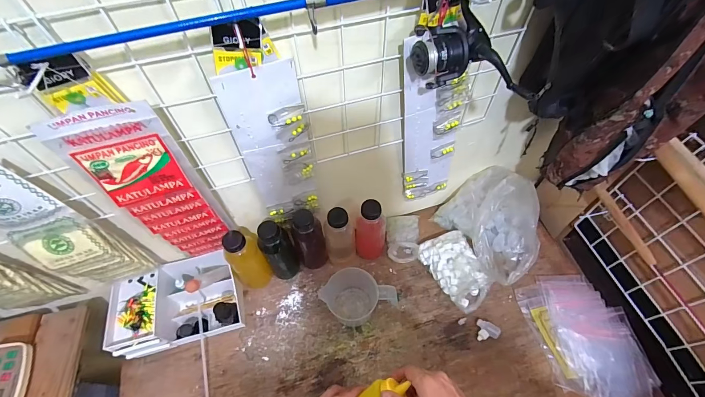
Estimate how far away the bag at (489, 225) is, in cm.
72.0
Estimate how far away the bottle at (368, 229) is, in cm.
70.2
